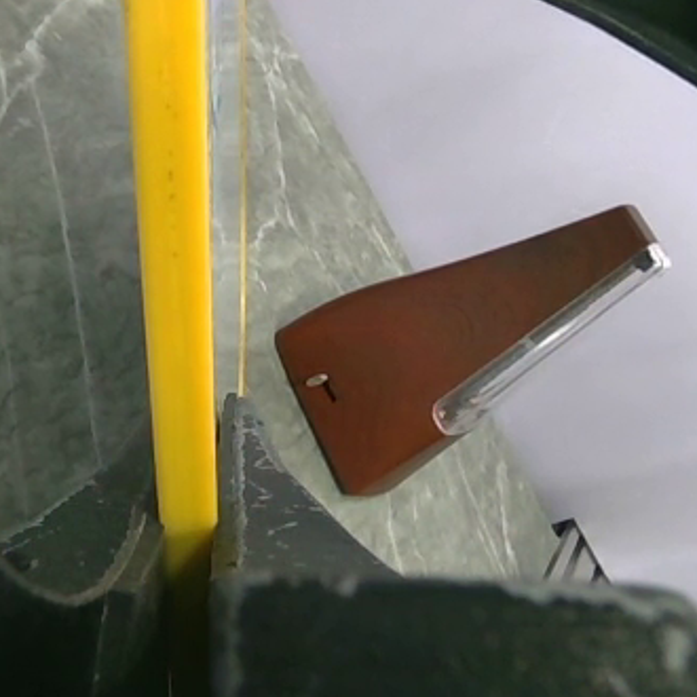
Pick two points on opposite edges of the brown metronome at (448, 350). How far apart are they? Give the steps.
Real size ≈ 20.3 cm
Endpoints: (307, 421), (660, 245)
Size in the image = √((660 - 307)² + (421 - 245)²) = 394 px
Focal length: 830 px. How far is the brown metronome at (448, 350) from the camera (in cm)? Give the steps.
Distance from the camera = focal length × real size / size in the image = 830 × 20.3 / 394 = 42.8 cm
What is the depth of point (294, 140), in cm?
65.6
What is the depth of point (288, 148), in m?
0.637
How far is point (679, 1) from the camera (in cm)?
19.7
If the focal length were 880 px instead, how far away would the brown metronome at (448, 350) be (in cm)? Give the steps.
Distance from the camera = focal length × real size / size in the image = 880 × 20.3 / 394 = 45.3 cm
